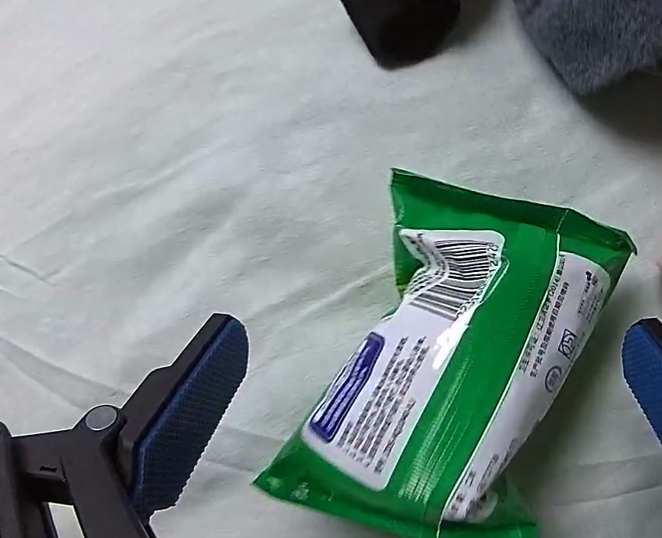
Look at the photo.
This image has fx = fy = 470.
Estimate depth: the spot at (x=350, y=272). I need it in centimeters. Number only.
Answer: 15.8
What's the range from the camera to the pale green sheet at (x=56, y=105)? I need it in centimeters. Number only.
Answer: 20.1
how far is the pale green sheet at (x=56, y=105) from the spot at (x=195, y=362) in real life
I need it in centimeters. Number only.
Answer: 17.9
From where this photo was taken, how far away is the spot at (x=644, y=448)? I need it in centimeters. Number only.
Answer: 12.7
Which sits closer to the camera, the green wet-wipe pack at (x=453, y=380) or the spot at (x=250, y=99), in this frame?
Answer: green wet-wipe pack at (x=453, y=380)
